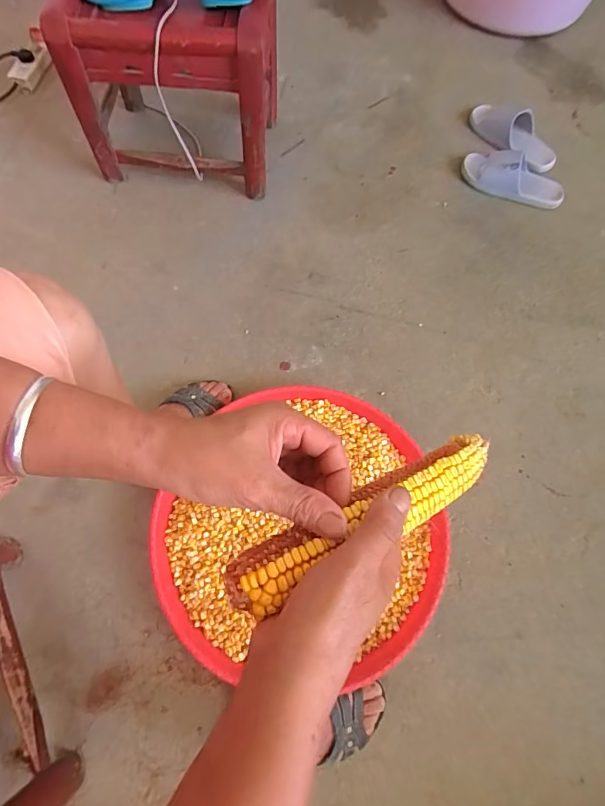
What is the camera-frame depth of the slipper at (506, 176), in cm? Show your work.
Opposite edges: (461, 162), (563, 189)
Real span across the view ≈ 25.5 cm
Span in pixels = √((563 - 461)² + (189 - 162)²) = 106 px
Focal length ≈ 410 px
Distance = focal length · real span / span in pixels = 410 · 25.5 / 106 = 98.6 cm
